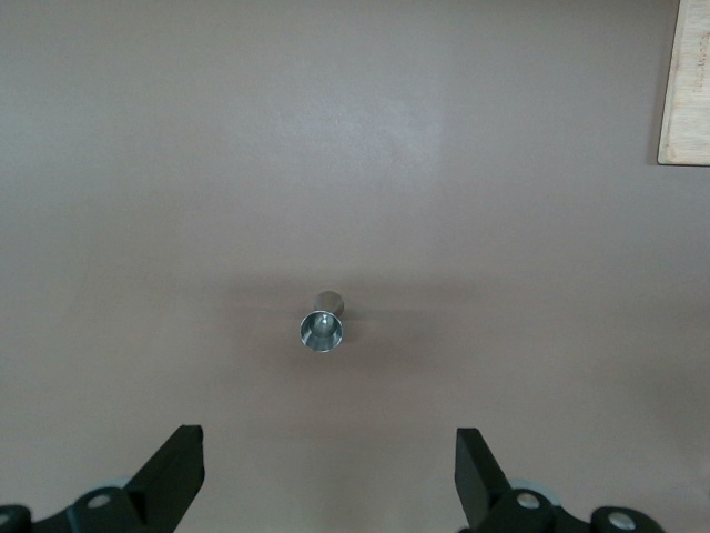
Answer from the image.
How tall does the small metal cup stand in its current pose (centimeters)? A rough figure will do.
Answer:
11
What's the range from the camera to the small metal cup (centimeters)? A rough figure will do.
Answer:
50
